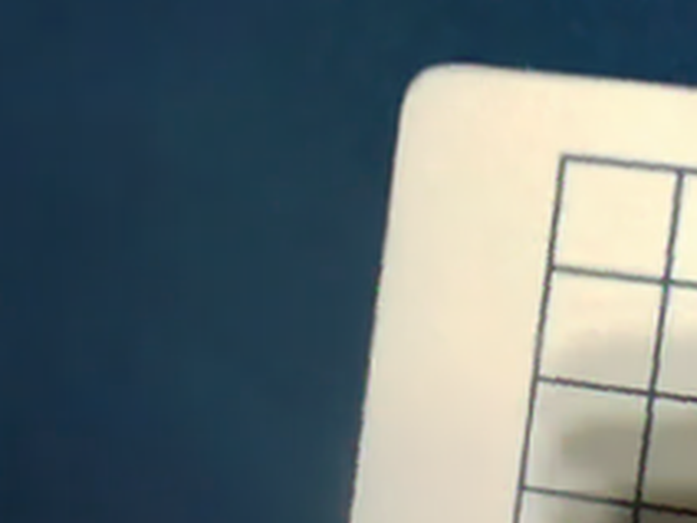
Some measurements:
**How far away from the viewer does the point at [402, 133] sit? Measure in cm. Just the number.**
30.6

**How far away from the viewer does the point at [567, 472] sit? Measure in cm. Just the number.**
29.5

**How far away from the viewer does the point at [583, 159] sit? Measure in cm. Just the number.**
29.6

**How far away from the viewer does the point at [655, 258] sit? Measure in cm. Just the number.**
29.2

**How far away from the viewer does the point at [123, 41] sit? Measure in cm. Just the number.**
32.1

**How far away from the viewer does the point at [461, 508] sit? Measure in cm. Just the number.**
30.0

